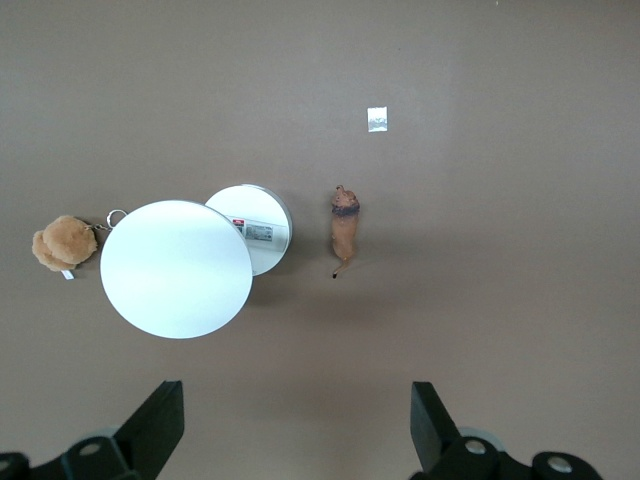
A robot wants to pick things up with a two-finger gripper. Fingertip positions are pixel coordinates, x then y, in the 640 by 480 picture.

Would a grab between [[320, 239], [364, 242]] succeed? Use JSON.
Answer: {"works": true}

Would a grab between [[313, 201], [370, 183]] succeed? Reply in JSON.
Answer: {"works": true}

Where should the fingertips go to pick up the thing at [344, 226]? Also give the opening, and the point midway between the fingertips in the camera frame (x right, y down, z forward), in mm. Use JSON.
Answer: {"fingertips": [[324, 226], [365, 227]], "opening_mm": 51, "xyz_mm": [27, -22, 484]}

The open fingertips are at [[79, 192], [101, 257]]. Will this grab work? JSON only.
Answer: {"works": false, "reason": "misses"}

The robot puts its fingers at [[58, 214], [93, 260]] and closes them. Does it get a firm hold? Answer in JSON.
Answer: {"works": true}

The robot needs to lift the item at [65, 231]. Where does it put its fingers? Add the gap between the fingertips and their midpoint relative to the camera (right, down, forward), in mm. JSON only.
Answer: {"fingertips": [[54, 211], [80, 273]], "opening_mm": 88, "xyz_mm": [-340, -2, 511]}

